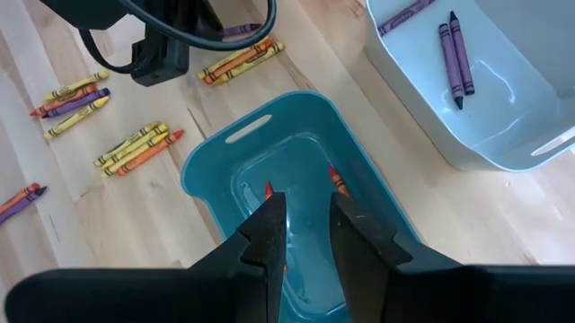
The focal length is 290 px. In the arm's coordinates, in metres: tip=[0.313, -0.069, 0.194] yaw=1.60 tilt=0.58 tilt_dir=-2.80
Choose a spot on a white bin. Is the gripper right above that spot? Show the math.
White bin: pixel (503, 135)
Where the gripper would land: (334, 213)
Error right in the picture: about 0.165 m
Error up in the picture: about 0.076 m
Picture right, in the arm's axes = (cos(yaw), sin(yaw)) = (cos(1.60), sin(1.60)) = (-0.029, 1.000)
Picture up, in the arm's axes = (-sin(yaw), cos(yaw)) = (-1.000, -0.029)
Move = error right * picture right + error up * picture up = 0.165 * (-0.029, 1.000) + 0.076 * (-1.000, -0.029) = (-0.081, 0.163) m
New position = tip + move = (0.313, -0.069) + (-0.081, 0.163) = (0.232, 0.094) m
Length of the move = sqrt((-0.081)^2 + 0.163^2) = 0.182 m
Lined up (within 0.02 m)? 0.182 >= 0.02, so no
